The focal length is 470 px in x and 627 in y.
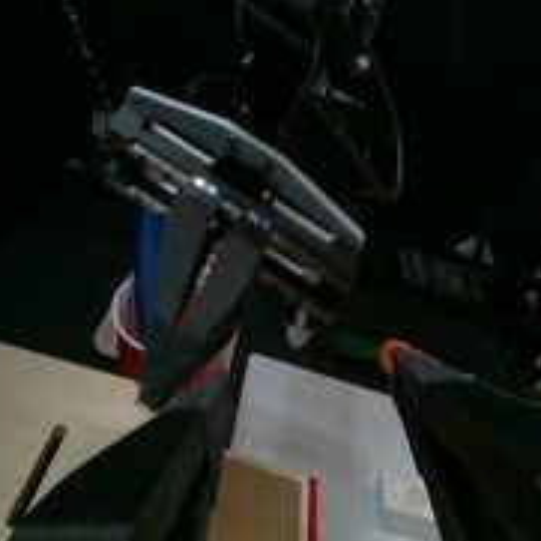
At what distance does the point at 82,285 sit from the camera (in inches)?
22.18

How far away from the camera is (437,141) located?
822 mm

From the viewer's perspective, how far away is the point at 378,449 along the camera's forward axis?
18.68 inches

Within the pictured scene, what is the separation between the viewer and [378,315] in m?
0.661

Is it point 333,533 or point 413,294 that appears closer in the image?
point 333,533

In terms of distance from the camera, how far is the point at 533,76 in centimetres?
74.8

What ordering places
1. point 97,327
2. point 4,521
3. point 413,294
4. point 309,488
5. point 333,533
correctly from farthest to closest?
point 413,294 → point 97,327 → point 333,533 → point 309,488 → point 4,521

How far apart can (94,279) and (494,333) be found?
0.581m

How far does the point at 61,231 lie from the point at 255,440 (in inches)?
13.85

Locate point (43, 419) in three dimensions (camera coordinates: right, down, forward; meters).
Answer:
(-0.135, 0.067, 0.284)

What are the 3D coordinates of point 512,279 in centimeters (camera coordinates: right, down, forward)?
(44.2, 1.2, 82.6)

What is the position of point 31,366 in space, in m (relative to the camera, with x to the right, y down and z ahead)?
(-0.154, 0.047, 0.310)

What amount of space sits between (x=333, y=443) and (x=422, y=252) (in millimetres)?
447

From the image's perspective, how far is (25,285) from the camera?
54.2 cm

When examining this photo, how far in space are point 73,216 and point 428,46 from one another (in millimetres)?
584

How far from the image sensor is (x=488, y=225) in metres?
0.858

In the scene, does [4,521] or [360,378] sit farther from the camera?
[360,378]

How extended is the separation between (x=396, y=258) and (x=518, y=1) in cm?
35.9

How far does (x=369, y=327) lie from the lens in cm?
63.7

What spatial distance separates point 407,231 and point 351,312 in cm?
28.8

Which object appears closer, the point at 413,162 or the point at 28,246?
the point at 28,246

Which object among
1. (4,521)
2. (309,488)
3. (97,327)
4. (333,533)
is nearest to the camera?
(4,521)

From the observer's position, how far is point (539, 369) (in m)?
0.893
